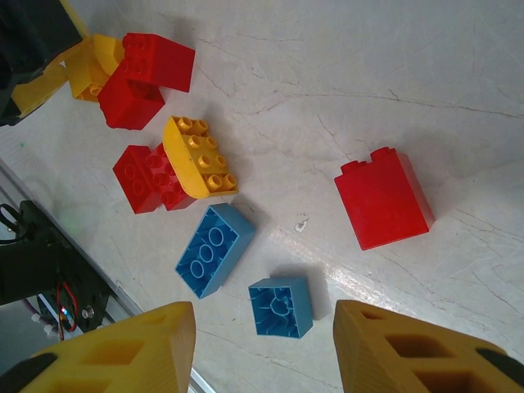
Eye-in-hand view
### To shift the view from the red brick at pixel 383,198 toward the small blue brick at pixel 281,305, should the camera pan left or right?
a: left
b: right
a

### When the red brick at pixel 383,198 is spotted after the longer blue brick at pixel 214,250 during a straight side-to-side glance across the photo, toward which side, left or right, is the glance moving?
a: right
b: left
a

